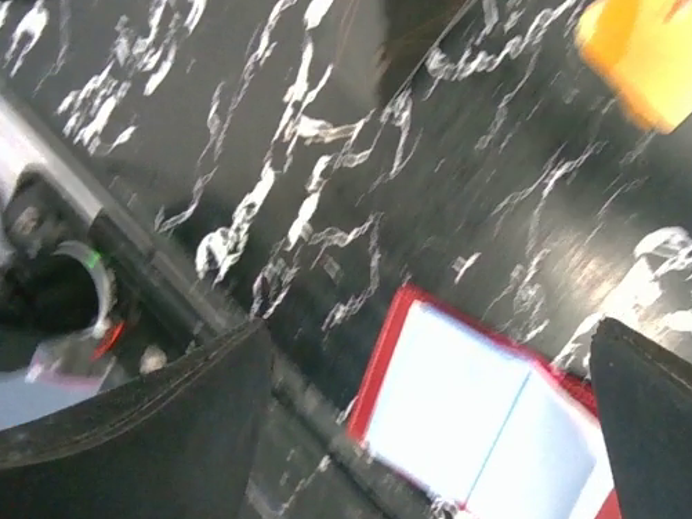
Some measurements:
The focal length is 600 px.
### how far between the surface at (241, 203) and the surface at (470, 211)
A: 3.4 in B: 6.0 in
B

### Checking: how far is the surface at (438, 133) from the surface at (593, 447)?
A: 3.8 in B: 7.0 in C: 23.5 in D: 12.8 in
B

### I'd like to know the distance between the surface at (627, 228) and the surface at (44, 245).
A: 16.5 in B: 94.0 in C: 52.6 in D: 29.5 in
A

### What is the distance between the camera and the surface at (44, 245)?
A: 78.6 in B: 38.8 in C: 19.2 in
C

